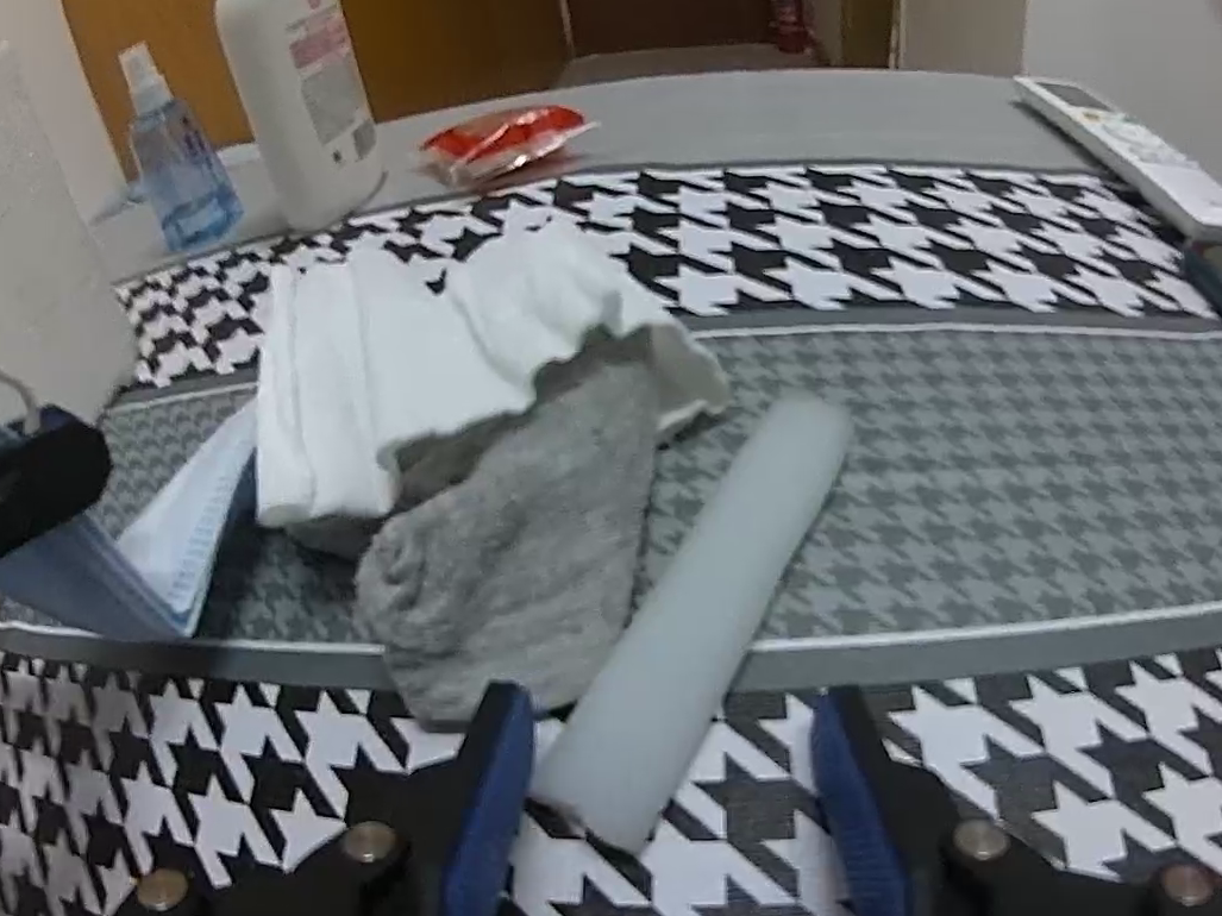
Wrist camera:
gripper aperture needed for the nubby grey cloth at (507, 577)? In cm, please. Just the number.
4.1
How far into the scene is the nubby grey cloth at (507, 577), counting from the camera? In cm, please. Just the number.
13.4
